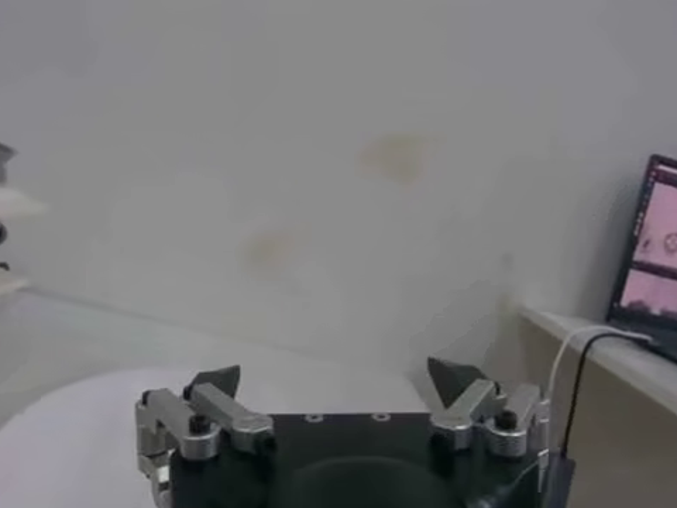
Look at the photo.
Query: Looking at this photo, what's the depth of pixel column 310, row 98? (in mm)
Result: Around 653 millimetres.
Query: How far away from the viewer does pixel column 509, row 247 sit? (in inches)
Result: Around 28.4 inches.
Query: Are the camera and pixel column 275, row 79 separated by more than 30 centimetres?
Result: Yes.
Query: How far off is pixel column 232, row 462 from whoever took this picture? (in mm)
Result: Around 139 millimetres.
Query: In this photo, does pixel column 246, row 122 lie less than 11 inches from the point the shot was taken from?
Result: No.
